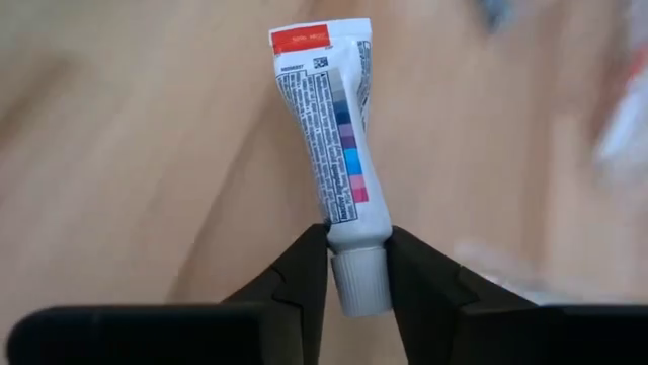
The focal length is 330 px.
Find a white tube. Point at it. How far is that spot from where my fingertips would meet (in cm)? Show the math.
Where the fingertips would meet: pixel (357, 242), depth: about 11.0 cm
White tube: pixel (322, 50), depth: about 10.8 cm
Forward = object depth - fingertip depth = 10.8 - 11.0 = -0.2 cm
Right of the fingertips: about -1.2 cm
Down from the fingertips: about -6.4 cm
Straight-line distance = sqrt(forward^2 + right^2 + down^2) = sqrt((-0.2)^2 + (-1.2)^2 + (-6.4)^2) = 6.5 cm
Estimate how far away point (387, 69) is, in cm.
15.8
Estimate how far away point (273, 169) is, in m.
0.13
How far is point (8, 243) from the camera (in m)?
0.10
